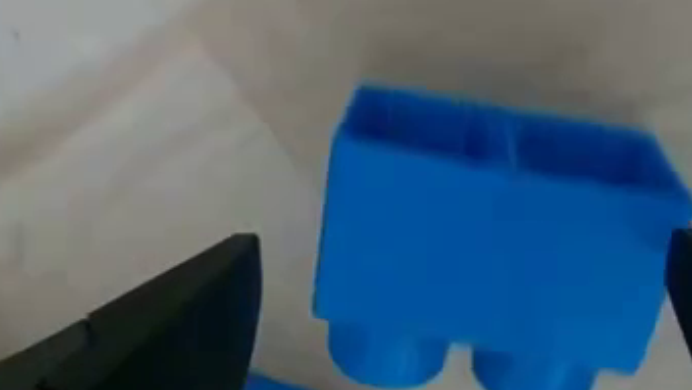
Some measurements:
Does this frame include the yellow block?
No

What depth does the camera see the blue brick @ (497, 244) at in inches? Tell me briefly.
In camera coordinates, the blue brick @ (497, 244) has a depth of 4.4 in.

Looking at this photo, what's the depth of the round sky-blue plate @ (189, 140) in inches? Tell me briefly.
This photo doesn't show any round sky-blue plate.

